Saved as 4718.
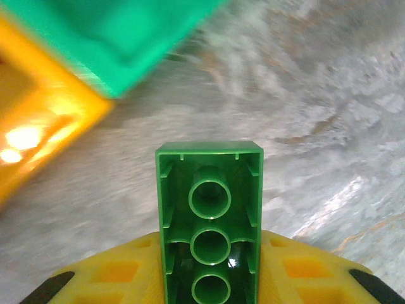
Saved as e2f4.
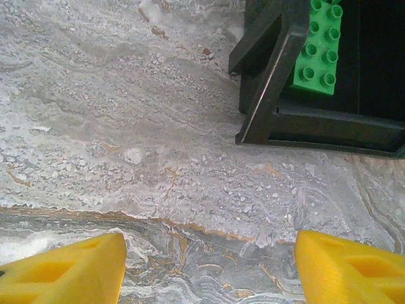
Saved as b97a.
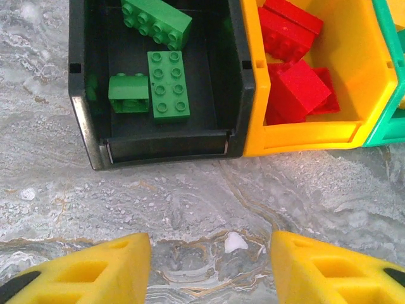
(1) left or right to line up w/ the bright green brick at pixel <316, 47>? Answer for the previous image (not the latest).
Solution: right
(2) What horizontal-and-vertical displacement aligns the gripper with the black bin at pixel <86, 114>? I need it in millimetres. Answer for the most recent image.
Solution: 79 left and 26 up
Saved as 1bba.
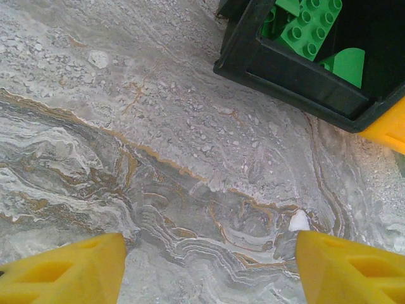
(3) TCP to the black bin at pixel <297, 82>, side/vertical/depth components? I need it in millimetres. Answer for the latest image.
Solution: 54 right, 45 up and 87 forward
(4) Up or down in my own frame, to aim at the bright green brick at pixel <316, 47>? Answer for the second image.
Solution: up
